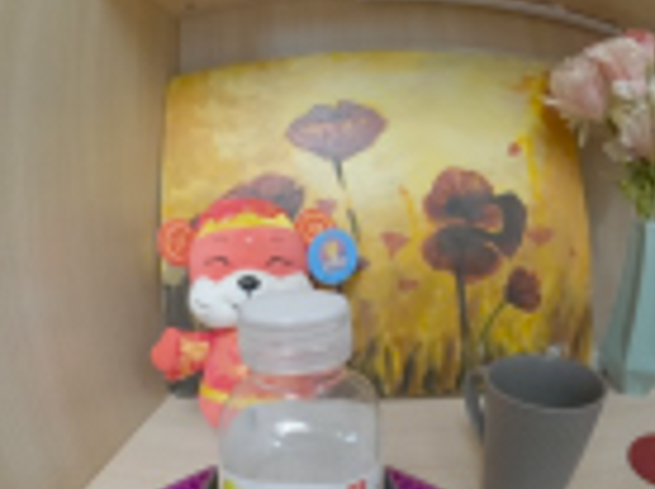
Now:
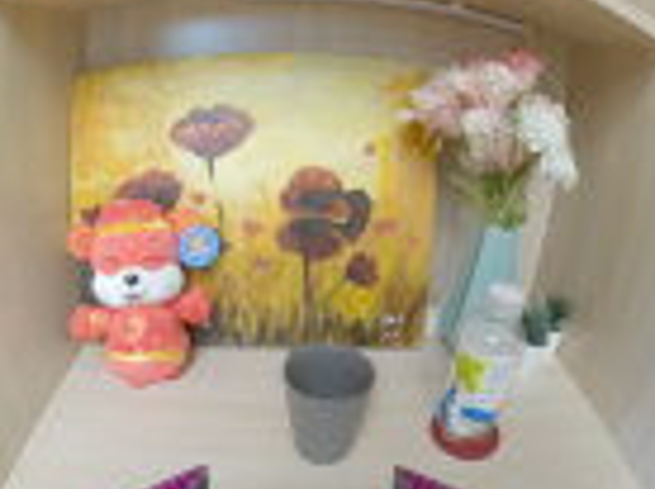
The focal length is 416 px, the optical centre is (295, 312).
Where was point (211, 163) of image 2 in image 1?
[339, 166]
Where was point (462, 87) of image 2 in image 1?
[602, 58]
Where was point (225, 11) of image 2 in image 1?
[335, 16]
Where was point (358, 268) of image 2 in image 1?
[518, 287]
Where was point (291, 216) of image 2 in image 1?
[439, 225]
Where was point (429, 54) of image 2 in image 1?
[544, 58]
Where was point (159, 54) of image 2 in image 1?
[266, 55]
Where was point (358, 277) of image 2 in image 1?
[519, 299]
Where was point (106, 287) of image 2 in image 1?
[211, 294]
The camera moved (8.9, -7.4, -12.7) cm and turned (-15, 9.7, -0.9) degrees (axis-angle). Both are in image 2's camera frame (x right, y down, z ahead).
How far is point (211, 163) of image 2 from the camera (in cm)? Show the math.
Same point in image 1: (339, 166)
Lens distortion: too large to triangulate
Estimated depth ≈ 50.3 cm
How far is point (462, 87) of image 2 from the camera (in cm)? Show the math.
Same point in image 1: (602, 58)
Lens distortion: too large to triangulate
Estimated depth ≈ 35.2 cm
